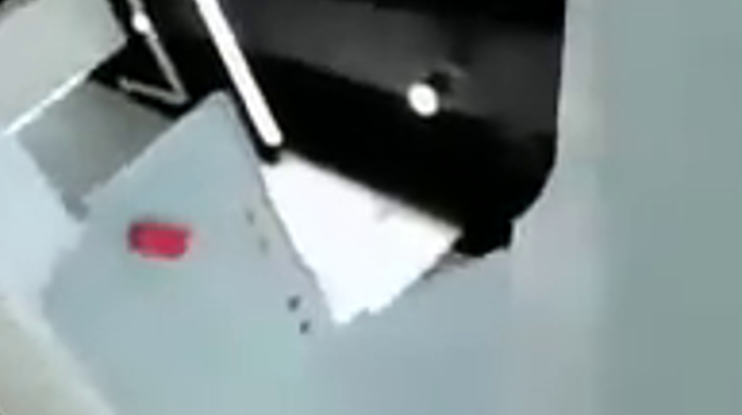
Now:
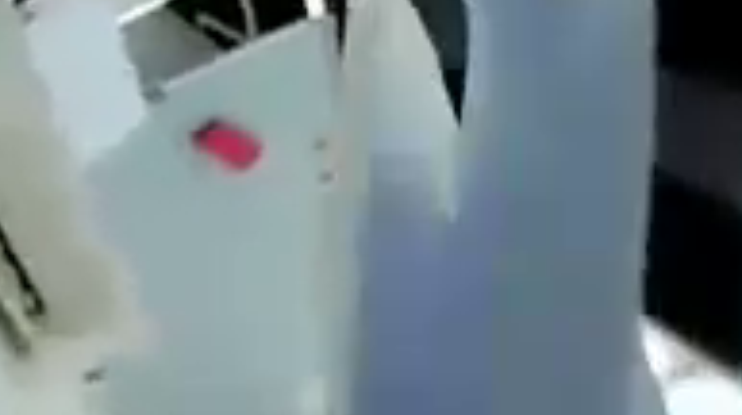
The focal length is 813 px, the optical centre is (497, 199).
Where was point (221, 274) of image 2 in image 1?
[182, 358]
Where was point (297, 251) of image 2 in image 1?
[249, 319]
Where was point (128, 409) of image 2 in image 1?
out of view
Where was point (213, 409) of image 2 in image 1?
out of view
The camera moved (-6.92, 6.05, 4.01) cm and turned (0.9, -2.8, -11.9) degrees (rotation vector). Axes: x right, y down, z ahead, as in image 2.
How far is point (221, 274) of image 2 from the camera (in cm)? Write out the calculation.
In image 1: (182, 358)
Lens distortion: too large to triangulate
Depth ≈ 134.8 cm
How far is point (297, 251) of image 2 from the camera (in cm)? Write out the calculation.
In image 1: (249, 319)
Lens distortion: too large to triangulate
Depth ≈ 144.5 cm
